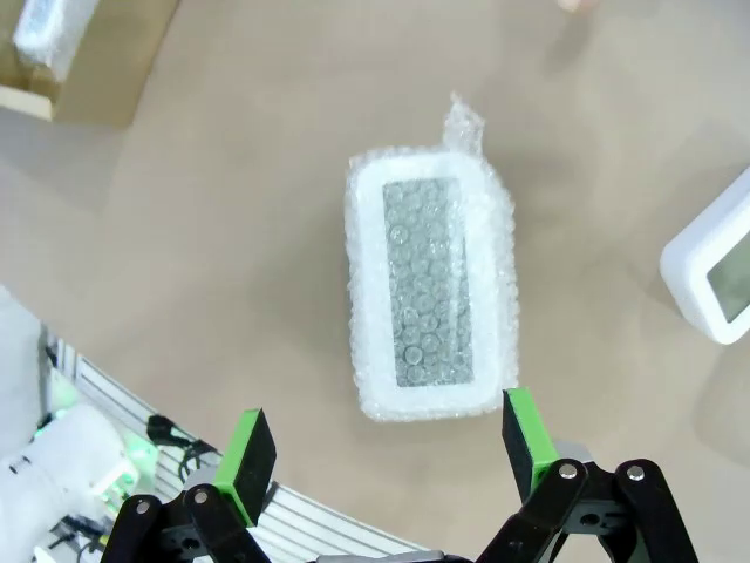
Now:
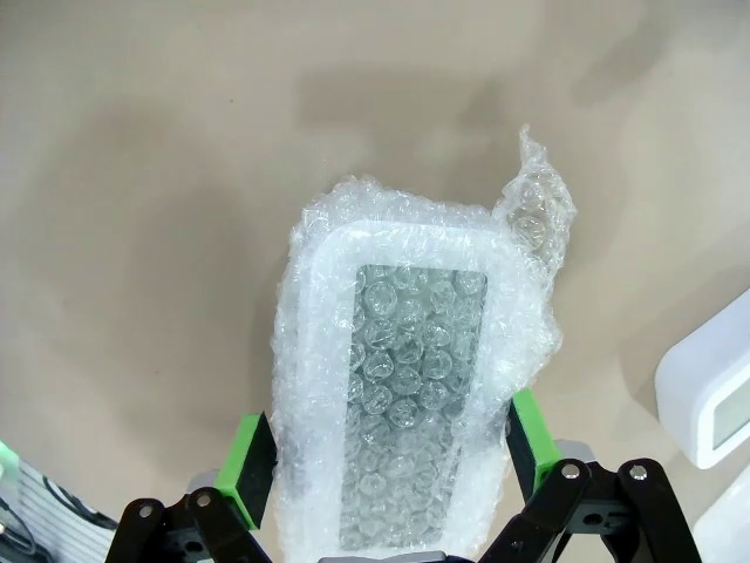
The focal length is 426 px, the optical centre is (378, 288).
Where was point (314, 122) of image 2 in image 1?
[359, 129]
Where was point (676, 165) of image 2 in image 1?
[613, 97]
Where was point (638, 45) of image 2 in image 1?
[553, 25]
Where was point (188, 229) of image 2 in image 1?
[295, 206]
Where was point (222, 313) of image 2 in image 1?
[321, 257]
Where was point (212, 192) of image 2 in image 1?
[307, 181]
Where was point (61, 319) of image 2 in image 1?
[212, 284]
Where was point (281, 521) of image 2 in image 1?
[355, 361]
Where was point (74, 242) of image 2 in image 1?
[221, 228]
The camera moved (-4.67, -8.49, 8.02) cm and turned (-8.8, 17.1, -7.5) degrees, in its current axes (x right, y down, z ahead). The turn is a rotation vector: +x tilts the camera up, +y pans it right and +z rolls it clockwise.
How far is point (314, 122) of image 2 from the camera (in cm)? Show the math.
Same point in image 1: (359, 129)
Lens distortion: too large to triangulate
Estimated depth ≈ 15.3 cm
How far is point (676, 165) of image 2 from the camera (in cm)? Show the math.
Same point in image 1: (613, 97)
Lens distortion: too large to triangulate
Estimated depth ≈ 16.6 cm
